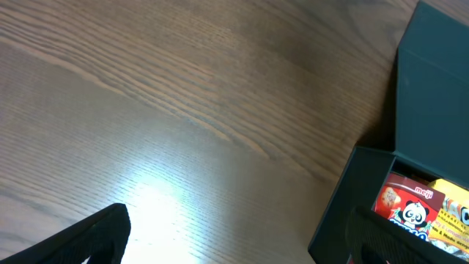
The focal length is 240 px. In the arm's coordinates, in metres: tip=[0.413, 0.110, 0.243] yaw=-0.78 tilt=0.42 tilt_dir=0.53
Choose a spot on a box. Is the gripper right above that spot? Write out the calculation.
Box: pixel (429, 151)
Going straight down, the gripper lands at: (215, 147)
Error right in the picture ≈ 0.269 m
Error up in the picture ≈ 0.001 m
Picture right, in the arm's axes = (cos(yaw), sin(yaw)) = (cos(-0.78), sin(-0.78)) = (0.711, -0.703)
Picture up, in the arm's axes = (-sin(yaw), cos(yaw)) = (0.703, 0.711)
Move = error right · picture right + error up · picture up = 0.269 · (0.711, -0.703) + 0.001 · (0.703, 0.711) = (0.192, -0.188) m
New position = tip + move = (0.413, 0.110) + (0.192, -0.188) = (0.605, -0.078) m
Length of the move = √(0.192² + (-0.188)²) = 0.269 m
Lined up (within 0.02 m)? 0.269 ≥ 0.02, so no
